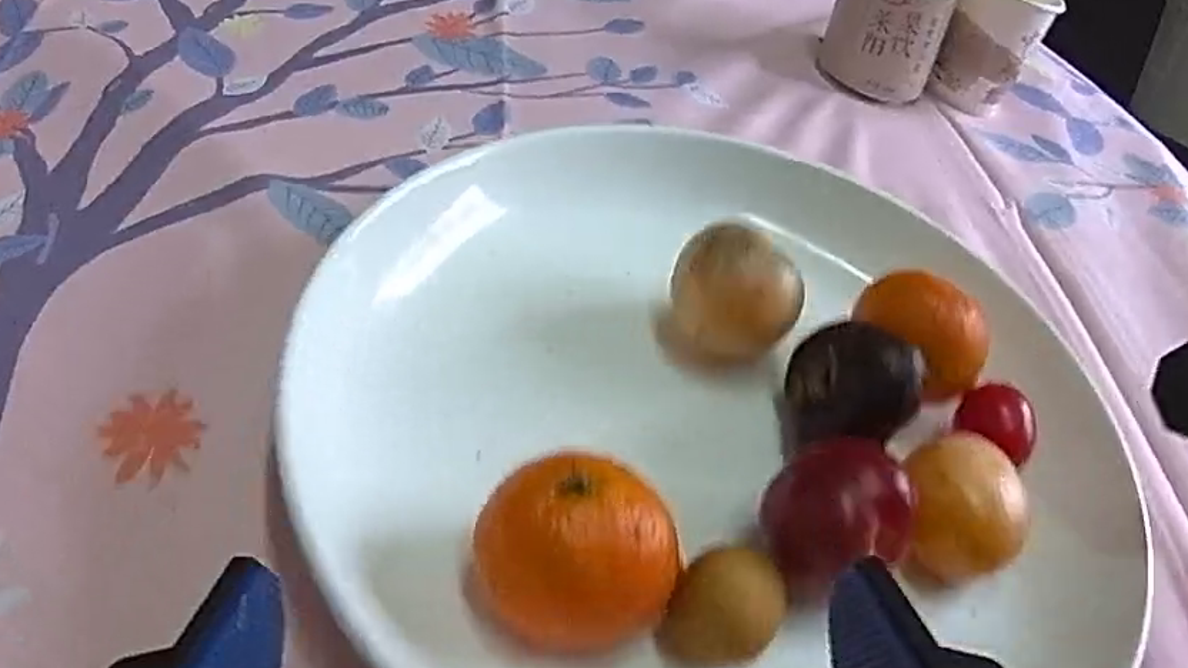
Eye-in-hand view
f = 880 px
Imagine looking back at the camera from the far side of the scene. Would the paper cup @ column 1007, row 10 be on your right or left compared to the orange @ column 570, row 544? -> left
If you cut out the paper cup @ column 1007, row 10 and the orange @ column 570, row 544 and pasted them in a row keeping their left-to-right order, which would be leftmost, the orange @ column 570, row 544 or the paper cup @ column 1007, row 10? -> the orange
